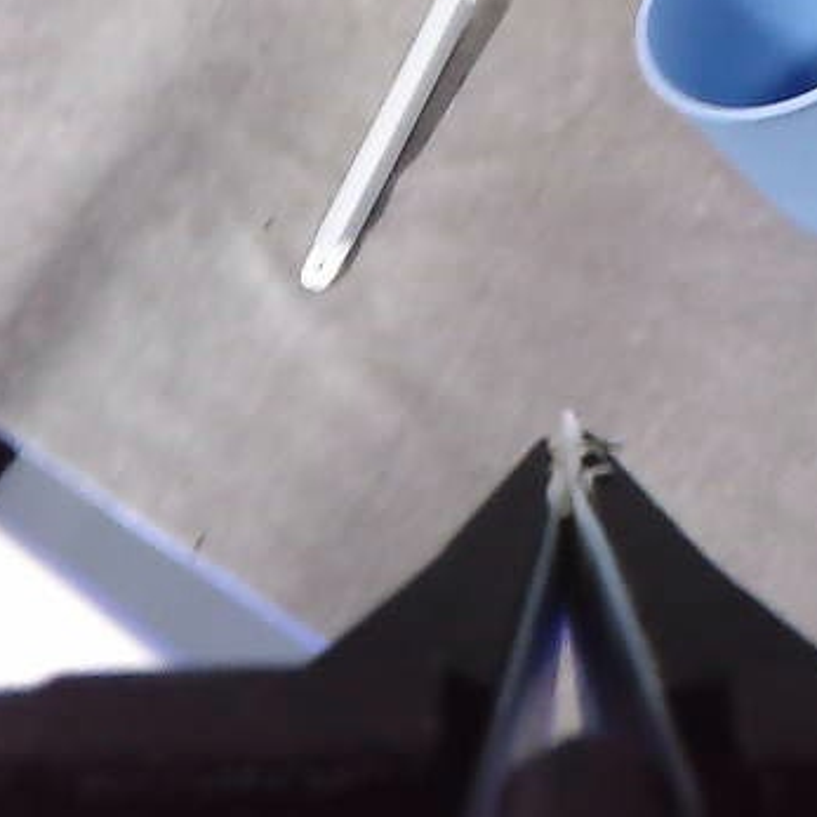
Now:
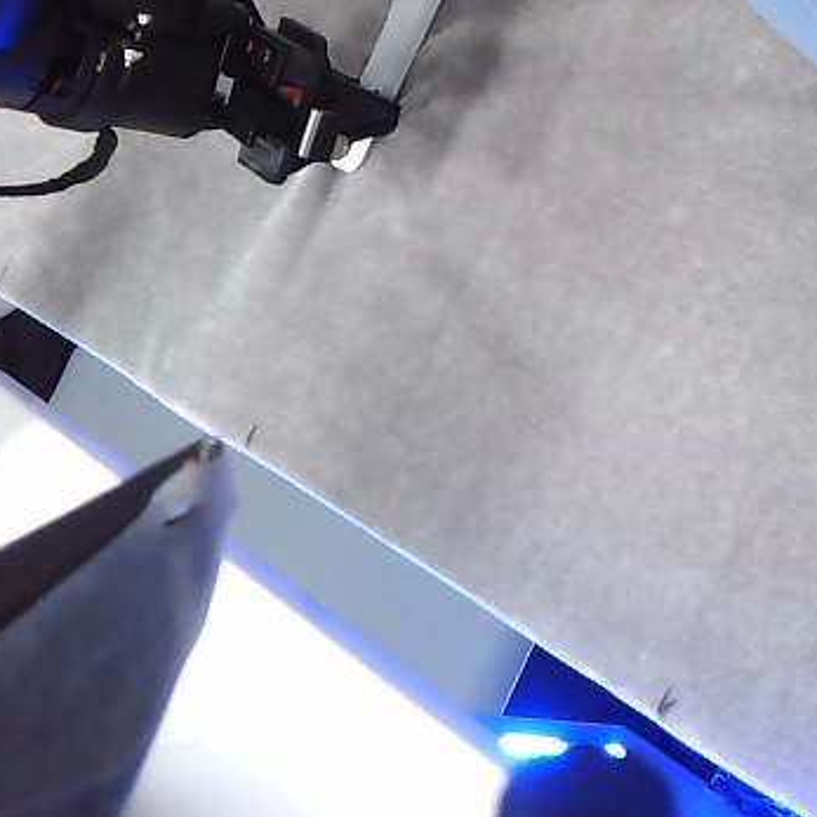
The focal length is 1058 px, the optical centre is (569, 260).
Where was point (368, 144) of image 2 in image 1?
[339, 263]
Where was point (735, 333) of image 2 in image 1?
[690, 452]
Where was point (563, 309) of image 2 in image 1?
[523, 426]
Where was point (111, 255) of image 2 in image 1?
[68, 364]
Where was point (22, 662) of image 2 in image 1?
on the gripper
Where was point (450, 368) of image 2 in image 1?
[407, 483]
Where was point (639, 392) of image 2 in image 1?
hidden
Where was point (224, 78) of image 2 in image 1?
moved
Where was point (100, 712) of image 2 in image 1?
on the gripper
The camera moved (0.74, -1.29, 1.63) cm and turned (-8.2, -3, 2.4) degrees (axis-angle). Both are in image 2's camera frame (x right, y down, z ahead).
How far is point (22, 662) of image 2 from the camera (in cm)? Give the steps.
Same point in image 1: it moves with the camera, so can't triangulate
Depth ~ 8.7 cm
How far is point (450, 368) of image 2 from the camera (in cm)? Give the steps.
Same point in image 1: (407, 483)
Lens distortion: small
With the camera's turn undone = (407, 483) rotated by (8.2, 3, -2.4) degrees = (472, 333)
Parallax in y = 333 - 368 = -35 px
Pixels from centre = 333 - 260 = 73 px
Depth = (focal length * move down - pixels from centre * move ahead) / parallax = (1058 * (-1.29) - 73 * 1.63) / (-35) = (-1364.82 - 118.99) / (-35) = -1483.81 / (-35) = 42.4 cm
